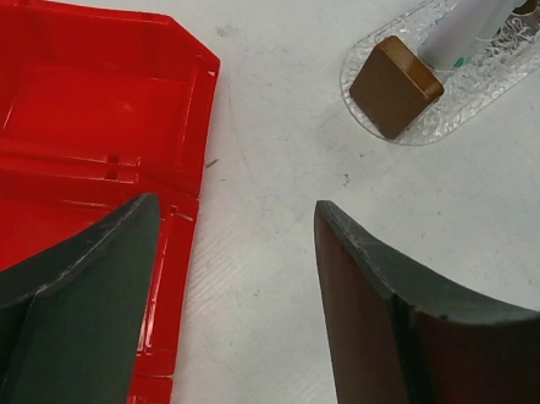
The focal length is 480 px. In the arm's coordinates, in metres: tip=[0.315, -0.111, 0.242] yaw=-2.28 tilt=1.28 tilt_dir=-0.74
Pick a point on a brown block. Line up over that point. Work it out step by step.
Brown block: pixel (395, 86)
Going straight down, the gripper lands at: (218, 291)
Offset right in the picture ≈ 0.125 m
Offset up in the picture ≈ 0.144 m
Picture right, in the arm's axes = (cos(yaw), sin(yaw)) = (cos(-2.28), sin(-2.28)) = (-0.651, -0.759)
Picture up, in the arm's axes = (-sin(yaw), cos(yaw)) = (0.759, -0.651)
Move = offset right · picture right + offset up · picture up = 0.125 · (-0.651, -0.759) + 0.144 · (0.759, -0.651) = (0.028, -0.189) m
Target = tip + move = (0.315, -0.111) + (0.028, -0.189) = (0.343, -0.300) m
Distance to move = √(0.028² + (-0.189)²) = 0.191 m
Lined up to begin with (within 0.02 m)? 0.191 ≥ 0.02, so no
